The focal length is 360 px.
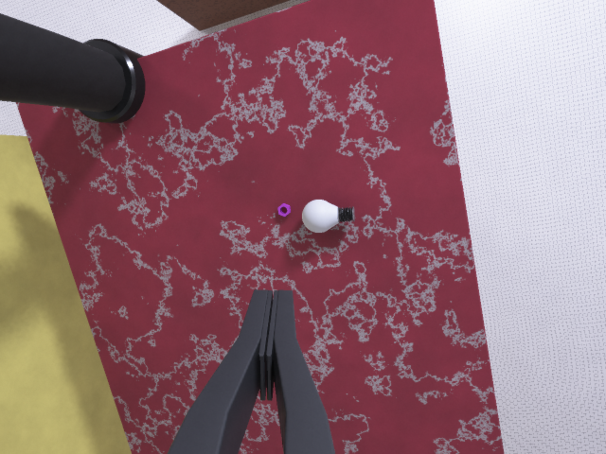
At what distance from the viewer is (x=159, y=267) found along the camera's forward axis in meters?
0.460

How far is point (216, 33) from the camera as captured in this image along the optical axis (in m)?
0.391

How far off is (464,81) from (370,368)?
849 mm

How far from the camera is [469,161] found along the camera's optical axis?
1.000 metres

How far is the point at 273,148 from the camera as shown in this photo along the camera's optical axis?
402 mm

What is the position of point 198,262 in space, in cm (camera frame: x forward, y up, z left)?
(44.8, -4.4, 13.0)

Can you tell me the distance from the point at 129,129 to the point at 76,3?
1044 mm

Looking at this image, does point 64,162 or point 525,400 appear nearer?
point 64,162

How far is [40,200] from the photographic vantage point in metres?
0.679

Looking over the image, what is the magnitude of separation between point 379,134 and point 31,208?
646 mm

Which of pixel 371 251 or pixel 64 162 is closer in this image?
pixel 371 251

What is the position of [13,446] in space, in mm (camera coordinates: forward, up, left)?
(560, -343, 450)

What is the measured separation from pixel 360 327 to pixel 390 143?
213 mm

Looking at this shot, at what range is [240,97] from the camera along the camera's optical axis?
399 millimetres

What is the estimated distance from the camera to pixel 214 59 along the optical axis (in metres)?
0.396

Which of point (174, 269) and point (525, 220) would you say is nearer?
point (174, 269)

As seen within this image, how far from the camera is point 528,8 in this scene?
2.973ft
